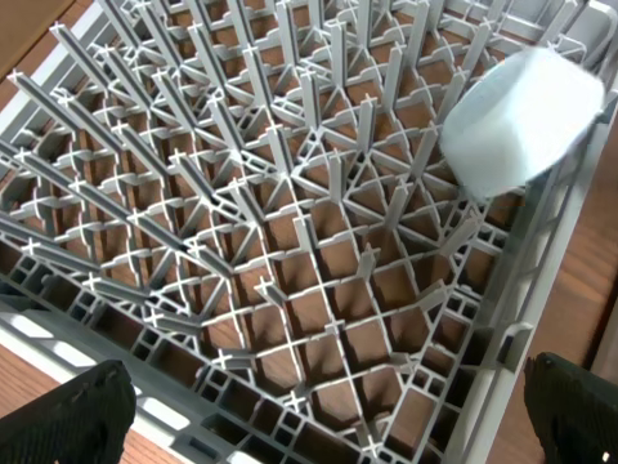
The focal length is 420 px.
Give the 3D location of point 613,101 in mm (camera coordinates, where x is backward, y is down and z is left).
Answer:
(-293, -94, -220)

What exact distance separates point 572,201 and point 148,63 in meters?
0.417

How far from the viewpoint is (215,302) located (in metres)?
0.359

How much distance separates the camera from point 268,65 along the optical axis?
41.7 centimetres

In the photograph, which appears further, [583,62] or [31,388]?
[583,62]

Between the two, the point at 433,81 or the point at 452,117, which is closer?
the point at 452,117

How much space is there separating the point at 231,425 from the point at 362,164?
0.803 ft

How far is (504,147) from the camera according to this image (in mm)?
285

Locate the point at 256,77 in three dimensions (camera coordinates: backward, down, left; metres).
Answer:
(-0.381, -0.140, 0.047)

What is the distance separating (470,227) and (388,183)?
3.20 inches

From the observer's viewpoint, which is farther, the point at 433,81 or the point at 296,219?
the point at 433,81

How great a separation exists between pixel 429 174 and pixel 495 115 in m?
0.095

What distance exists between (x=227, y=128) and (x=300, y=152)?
70mm

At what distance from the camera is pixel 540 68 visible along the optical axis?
278 millimetres

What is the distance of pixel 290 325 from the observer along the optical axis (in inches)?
13.88

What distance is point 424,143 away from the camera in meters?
0.349

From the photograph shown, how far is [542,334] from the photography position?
13.46 inches

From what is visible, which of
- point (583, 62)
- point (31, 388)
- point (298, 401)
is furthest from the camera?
point (583, 62)

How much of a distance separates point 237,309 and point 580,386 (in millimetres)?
302

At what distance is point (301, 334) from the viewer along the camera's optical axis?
0.352 meters

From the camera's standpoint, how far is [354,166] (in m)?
0.388

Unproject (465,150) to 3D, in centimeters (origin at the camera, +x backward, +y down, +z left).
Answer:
(-31.4, -6.2, -11.9)

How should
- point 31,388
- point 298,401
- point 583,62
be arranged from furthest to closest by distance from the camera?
1. point 583,62
2. point 31,388
3. point 298,401
